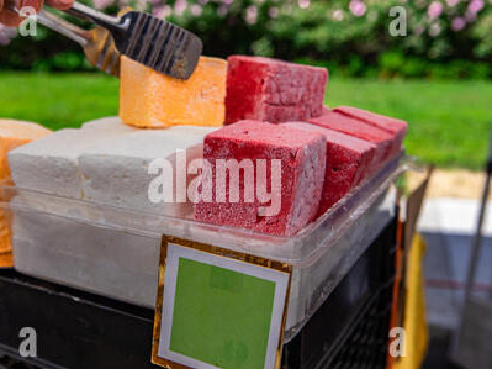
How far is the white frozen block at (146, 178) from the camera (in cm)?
64.9
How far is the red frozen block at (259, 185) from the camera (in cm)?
58.2
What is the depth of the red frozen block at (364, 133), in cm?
81.7
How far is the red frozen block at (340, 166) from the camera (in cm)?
69.1
